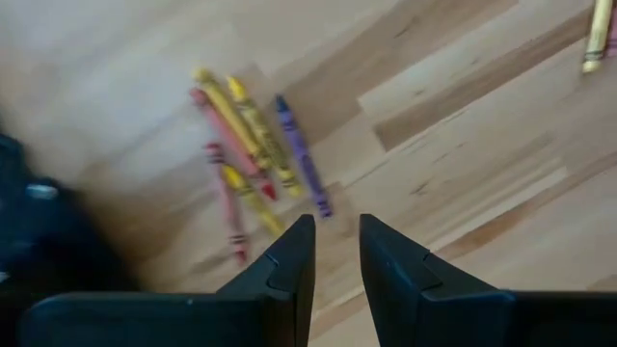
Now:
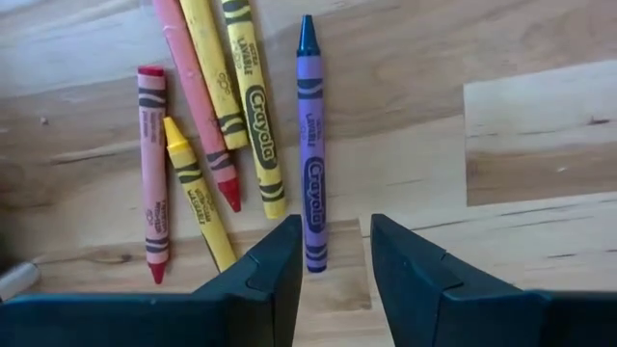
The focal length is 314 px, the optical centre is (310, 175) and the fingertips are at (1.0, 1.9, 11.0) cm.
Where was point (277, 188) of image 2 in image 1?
[292, 179]
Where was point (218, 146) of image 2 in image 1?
[254, 169]
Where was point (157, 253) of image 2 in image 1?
[240, 244]
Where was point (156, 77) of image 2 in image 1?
[214, 147]
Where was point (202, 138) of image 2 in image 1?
[246, 168]
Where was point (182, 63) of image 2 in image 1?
[225, 135]
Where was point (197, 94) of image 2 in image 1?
[237, 148]
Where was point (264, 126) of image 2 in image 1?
[276, 151]
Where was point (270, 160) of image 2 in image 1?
[284, 166]
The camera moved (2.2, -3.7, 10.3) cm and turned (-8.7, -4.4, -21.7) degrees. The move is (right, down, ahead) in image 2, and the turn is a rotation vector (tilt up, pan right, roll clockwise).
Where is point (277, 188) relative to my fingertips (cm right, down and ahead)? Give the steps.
Same point in image 1: (292, 179)
Lens distortion: small
Without the rotation = (292, 179) rotated by (8.7, 4.4, 21.7) degrees = (324, 130)
Disparity in y = 130 - 188 = -58 px
Pixels from centre = 130 - 175 = -45 px
Depth = (focal length * move down - pixels from centre * move ahead) / disparity = (314 * (-3.7) - (-45) * 10.3) / (-58) = (-1161.8 - (-463.5)) / (-58) = -698.3 / (-58) = 12.0 cm
Right of the camera = (x - centre x) * depth / focal length = (277 - 310) * 12.0 / 314 = -1.3 cm
Down from the camera = (y - centre y) * depth / focal length = (188 - 175) * 12.0 / 314 = 0.5 cm
Offset = (right, down, depth) - fingertips = (-1.3, 0.5, 12.0) - (1.0, 1.9, 11.0) = (-2.3, -1.4, 1.0) cm
Between the fingers? maybe
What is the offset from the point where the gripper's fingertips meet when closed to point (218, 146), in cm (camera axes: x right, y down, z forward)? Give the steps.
Same point in image 1: (254, 169)
Lens distortion: small
Without the rotation = (254, 169) rotated by (8.7, 4.4, 21.7) degrees = (292, 106)
Disparity in x = 292 - 218 = 74 px
Pixels from centre = 292 - 310 = -18 px
Depth = (focal length * move right - pixels from centre * move ahead) / disparity = (314 * 2.2 - (-18) * 10.3) / 74 = (690.8 - (-185.4)) / 74 = 876.2 / 74 = 11.8 cm
Right of the camera = (x - centre x) * depth / focal length = (218 - 310) * 11.8 / 314 = -3.5 cm
Down from the camera = (y - centre y) * depth / focal length = (146 - 175) * 11.8 / 314 = -1.1 cm
Offset = (right, down, depth) - fingertips = (-3.5, -1.1, 11.8) - (1.0, 1.9, 11.0) = (-4.5, -3.0, 0.8) cm
Between the fingers? no
